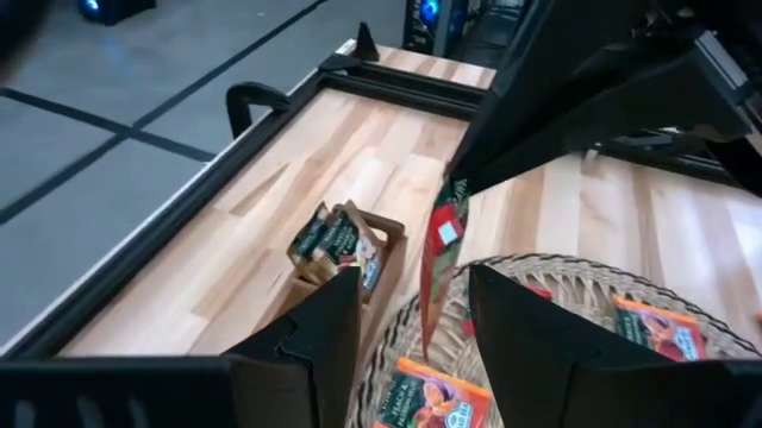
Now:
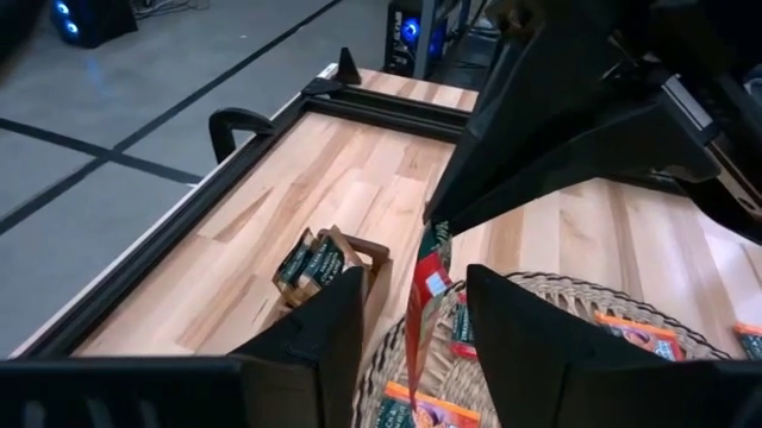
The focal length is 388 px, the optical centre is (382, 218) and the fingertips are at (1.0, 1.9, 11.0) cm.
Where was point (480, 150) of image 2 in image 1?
[501, 108]
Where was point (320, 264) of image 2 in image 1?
[335, 238]
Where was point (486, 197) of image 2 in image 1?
[505, 157]
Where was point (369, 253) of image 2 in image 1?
[384, 230]
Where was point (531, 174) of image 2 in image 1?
[551, 133]
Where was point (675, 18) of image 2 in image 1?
out of view
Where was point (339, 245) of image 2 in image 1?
[354, 220]
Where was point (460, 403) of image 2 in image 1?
[471, 381]
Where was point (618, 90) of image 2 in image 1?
[646, 47]
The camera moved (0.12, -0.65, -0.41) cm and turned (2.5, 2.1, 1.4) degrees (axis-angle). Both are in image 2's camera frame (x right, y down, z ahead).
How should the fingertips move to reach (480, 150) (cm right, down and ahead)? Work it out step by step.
Match in image 1: (501, 108)
Lens distortion: small
Without the rotation = (501, 108) rotated by (-2.5, -2.1, -1.4) degrees = (482, 124)
Parallax in y = 124 - 150 = -26 px
Pixels from centre = 124 - 218 = -94 px
Depth = (focal length * move down - pixels from centre * move ahead) / parallax = (388 * (-0.65) - (-94) * (-0.41)) / (-26) = (-252.2 - 38.54) / (-26) = -290.74 / (-26) = 11.2 cm
Right of the camera = (x - centre x) * depth / focal length = (480 - 382) * 11.2 / 388 = 2.8 cm
Down from the camera = (y - centre y) * depth / focal length = (150 - 218) * 11.2 / 388 = -2.0 cm
From the fingertips = (right, down, depth) - fingertips = (2.8, -2.0, 11.2) - (1.0, 1.9, 11.0) = (1.8, -3.9, 0.2) cm
If I closed now, would that point be between the fingertips? no
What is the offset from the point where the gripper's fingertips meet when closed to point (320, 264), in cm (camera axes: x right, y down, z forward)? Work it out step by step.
Match in image 1: (335, 238)
Lens distortion: small
Without the rotation = (335, 238) rotated by (-2.5, -2.1, -1.4) degrees = (321, 256)
Parallax in y = 256 - 264 = -8 px, too small to triangulate
Depth by eye ~ 31.9 cm
Right of the camera = (x - centre x) * depth / focal length = (320 - 382) * 31.9 / 388 = -5.1 cm
Down from the camera = (y - centre y) * depth / focal length = (264 - 218) * 31.9 / 388 = 3.8 cm
From the fingertips = (right, down, depth) - fingertips = (-5.1, 3.8, 31.9) - (1.0, 1.9, 11.0) = (-6.1, 1.9, 20.9) cm
If I closed now, would that point be between the fingertips? no
